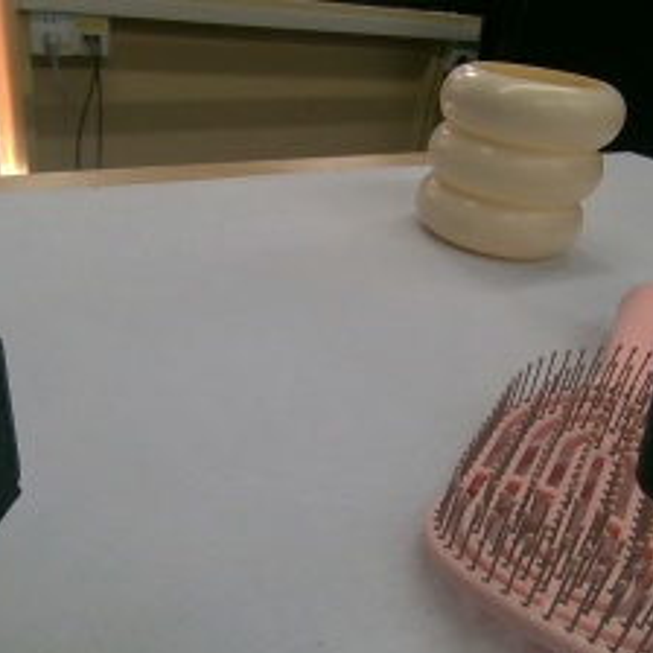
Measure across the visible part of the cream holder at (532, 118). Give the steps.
Real size ≈ 10.0 cm
Edges: (429, 141), (600, 180)
Size in pixels = √((600 − 429)² + (180 − 141)²) = 175 px
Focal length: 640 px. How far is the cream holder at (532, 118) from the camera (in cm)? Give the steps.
Distance from the camera = focal length × real size ÷ size in pixels = 640 × 10.0 ÷ 175 = 36.6 cm
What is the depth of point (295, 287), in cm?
33.3
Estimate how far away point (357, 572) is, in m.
0.181
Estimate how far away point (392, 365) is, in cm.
27.6
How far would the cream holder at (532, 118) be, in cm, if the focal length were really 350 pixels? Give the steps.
Distance from the camera = focal length × real size ÷ size in pixels = 350 × 10.0 ÷ 175 = 20.0 cm
